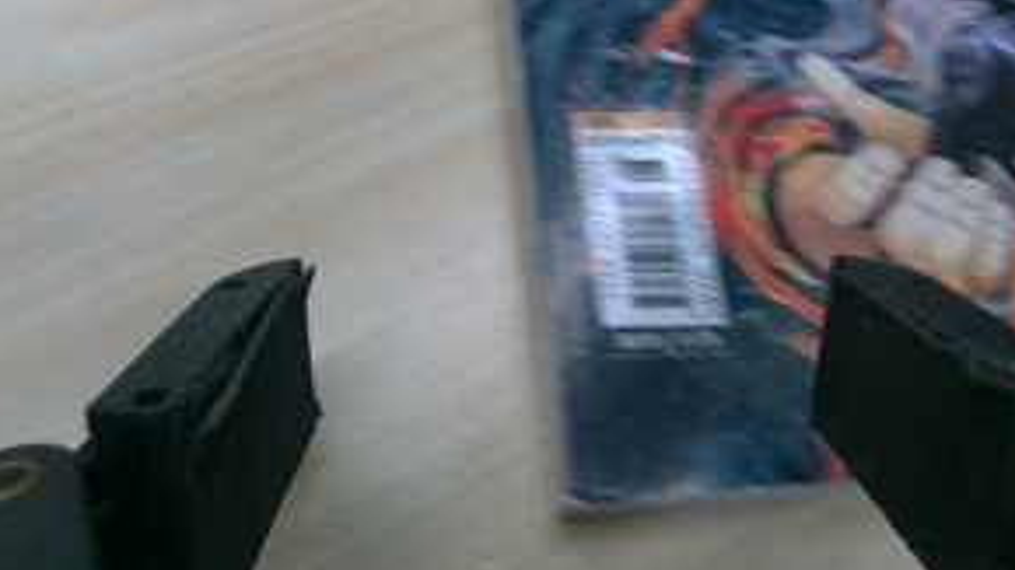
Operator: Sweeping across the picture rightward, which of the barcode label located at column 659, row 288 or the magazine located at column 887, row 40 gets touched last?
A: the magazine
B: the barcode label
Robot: A
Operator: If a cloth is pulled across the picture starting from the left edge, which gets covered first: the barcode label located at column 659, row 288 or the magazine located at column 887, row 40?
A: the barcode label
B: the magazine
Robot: A
